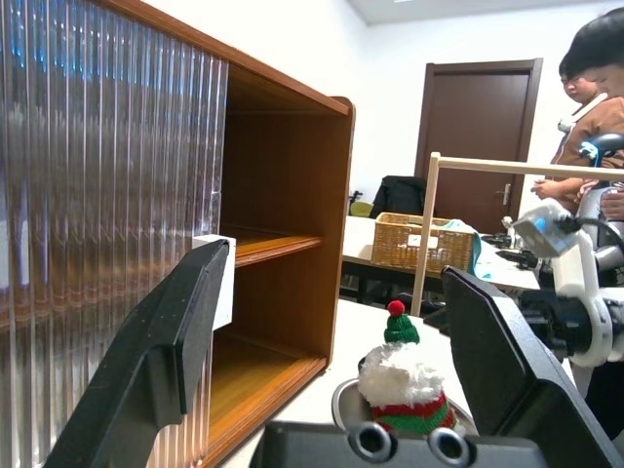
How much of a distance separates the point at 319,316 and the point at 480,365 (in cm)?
38.9

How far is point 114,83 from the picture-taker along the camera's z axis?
0.185m

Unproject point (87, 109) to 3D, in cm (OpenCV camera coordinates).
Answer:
(-10.4, -5.8, 17.5)

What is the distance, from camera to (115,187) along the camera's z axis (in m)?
0.193

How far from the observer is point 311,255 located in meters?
0.459

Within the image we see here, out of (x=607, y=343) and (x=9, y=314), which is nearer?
(x=9, y=314)

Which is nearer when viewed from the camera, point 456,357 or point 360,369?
point 456,357

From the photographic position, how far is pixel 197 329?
0.261 feet

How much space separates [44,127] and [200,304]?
0.441 ft

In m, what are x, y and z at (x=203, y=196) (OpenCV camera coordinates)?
(-0.070, -0.024, 0.247)

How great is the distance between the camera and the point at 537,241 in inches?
13.37

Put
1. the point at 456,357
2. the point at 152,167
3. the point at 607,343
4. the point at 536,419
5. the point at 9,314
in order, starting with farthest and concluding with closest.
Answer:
the point at 607,343, the point at 152,167, the point at 9,314, the point at 456,357, the point at 536,419

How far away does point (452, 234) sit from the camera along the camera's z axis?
3.561 ft

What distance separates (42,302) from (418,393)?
27.0 centimetres

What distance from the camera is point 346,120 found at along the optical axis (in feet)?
1.380

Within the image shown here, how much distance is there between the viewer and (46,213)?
0.167 meters

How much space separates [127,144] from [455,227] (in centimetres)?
115.5

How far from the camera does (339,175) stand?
1.413ft

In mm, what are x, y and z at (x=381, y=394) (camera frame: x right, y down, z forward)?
(59, 136, 321)

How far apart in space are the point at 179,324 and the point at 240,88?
301mm

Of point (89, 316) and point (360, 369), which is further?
point (360, 369)

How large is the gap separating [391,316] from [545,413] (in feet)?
1.000

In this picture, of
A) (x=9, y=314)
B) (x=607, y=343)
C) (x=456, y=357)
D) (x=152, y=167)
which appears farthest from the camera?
(x=607, y=343)
